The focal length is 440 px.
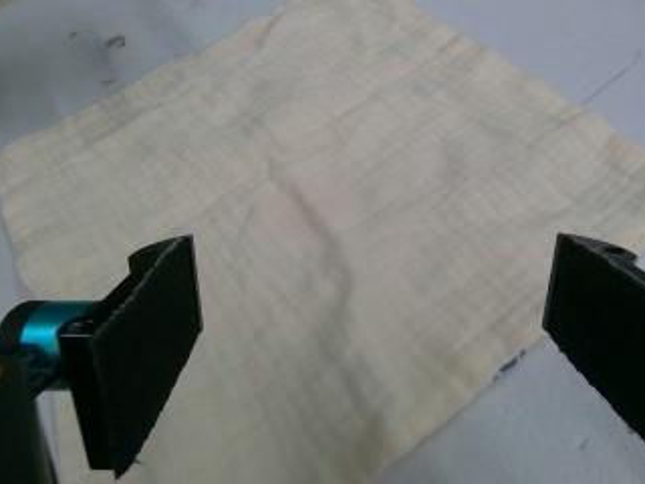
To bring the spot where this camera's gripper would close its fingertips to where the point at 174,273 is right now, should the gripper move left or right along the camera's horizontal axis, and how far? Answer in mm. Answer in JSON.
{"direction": "left", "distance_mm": 41}

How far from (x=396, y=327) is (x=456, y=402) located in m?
0.035

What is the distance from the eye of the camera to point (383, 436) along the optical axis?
0.153m

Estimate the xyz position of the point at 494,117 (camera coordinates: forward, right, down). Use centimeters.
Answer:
(23.1, 9.1, -6.6)

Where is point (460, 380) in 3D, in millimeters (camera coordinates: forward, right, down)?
(159, 50, 50)

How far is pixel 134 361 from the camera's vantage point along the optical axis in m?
0.074

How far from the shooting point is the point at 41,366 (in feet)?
0.221

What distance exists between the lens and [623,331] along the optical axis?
3.02 inches

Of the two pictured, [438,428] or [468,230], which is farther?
[468,230]

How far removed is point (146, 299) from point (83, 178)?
0.217 m

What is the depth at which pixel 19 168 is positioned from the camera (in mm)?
278

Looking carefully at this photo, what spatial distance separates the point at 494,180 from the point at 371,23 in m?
0.162

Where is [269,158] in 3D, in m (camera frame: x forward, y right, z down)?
(0.243, -0.030, -0.046)

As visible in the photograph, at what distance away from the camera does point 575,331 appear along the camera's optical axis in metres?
0.088

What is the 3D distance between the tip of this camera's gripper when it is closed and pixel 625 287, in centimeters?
5.7

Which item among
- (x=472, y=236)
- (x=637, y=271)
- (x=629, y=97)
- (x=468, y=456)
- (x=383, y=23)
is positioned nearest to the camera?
(x=637, y=271)

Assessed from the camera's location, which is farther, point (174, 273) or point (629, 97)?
point (629, 97)

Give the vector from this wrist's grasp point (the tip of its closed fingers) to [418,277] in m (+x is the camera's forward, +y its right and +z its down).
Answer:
(0.074, 0.031, 0.009)

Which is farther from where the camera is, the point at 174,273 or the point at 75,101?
the point at 75,101

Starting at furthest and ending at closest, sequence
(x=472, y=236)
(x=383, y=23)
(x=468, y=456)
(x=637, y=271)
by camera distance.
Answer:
(x=383, y=23) → (x=472, y=236) → (x=468, y=456) → (x=637, y=271)

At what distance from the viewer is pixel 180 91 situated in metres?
0.294

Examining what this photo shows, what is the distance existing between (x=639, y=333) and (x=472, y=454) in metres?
0.091

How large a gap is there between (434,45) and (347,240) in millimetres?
156

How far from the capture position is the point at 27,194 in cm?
26.2

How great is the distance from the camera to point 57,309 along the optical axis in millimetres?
75

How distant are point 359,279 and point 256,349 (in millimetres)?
52

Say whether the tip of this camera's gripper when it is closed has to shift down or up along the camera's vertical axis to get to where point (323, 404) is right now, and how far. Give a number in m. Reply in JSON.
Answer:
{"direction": "down", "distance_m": 0.054}
